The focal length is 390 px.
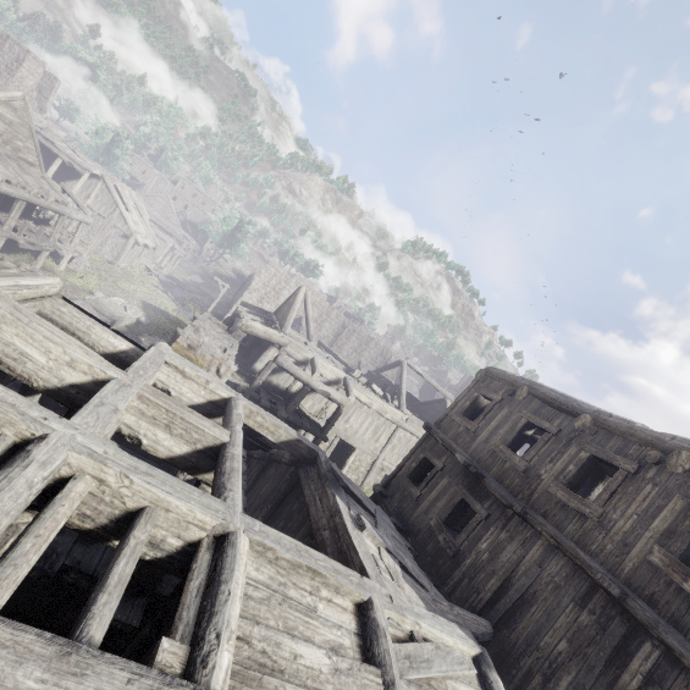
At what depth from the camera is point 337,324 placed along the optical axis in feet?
126

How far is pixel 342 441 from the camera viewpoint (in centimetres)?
3174

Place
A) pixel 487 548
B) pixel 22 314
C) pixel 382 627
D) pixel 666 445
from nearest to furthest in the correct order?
pixel 382 627, pixel 22 314, pixel 666 445, pixel 487 548

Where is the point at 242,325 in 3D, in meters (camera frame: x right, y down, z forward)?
(-5.15, -0.96, 19.51)

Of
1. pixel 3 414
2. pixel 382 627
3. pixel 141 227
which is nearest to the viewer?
pixel 3 414

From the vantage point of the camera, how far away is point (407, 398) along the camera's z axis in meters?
33.5

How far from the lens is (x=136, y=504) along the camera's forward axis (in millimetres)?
4287

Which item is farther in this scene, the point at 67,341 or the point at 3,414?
the point at 67,341

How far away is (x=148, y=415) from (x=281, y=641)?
384cm

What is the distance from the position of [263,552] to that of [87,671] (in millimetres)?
2433

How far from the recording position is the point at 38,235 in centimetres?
2280

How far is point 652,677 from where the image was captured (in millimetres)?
5813

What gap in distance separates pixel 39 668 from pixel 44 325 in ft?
16.1

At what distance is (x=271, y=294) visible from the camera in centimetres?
3685

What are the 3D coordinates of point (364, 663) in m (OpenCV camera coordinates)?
(0.22, 3.58, 4.35)

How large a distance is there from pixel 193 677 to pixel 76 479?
220cm

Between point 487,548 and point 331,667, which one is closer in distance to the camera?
point 331,667

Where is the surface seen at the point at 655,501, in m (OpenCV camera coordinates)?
(5.68, 2.87, 7.22)

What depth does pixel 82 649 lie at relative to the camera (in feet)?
8.42

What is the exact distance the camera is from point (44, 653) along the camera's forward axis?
2380mm

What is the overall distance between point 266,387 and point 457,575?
15.0 metres

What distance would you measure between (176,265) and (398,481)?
49.0 m

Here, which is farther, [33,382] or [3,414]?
[33,382]
